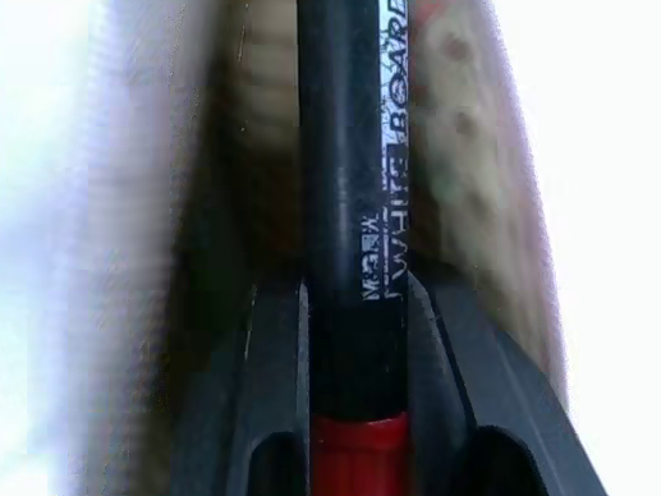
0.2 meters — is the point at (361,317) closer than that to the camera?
yes
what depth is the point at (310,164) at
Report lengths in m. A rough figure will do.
about 0.08 meters
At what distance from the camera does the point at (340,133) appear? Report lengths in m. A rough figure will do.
about 0.08 meters
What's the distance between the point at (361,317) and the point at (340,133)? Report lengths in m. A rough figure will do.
about 0.03 meters
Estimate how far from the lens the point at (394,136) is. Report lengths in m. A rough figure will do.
about 0.08 meters
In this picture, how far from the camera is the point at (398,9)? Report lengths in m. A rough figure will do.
about 0.07 meters
